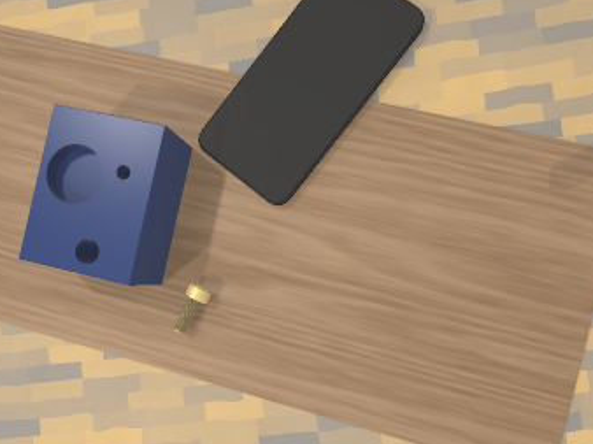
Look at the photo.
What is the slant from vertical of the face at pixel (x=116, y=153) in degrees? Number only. 90
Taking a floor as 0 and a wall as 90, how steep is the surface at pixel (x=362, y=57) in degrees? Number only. 0
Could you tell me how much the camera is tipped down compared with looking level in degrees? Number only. 81
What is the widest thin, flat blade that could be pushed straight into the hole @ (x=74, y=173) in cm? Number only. 3.5
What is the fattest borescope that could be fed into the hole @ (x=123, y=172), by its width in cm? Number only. 0.9
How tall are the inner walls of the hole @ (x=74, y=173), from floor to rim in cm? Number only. 1.0
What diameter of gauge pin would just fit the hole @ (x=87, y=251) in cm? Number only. 1.5
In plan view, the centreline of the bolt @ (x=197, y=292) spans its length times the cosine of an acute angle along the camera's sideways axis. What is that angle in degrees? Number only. 62
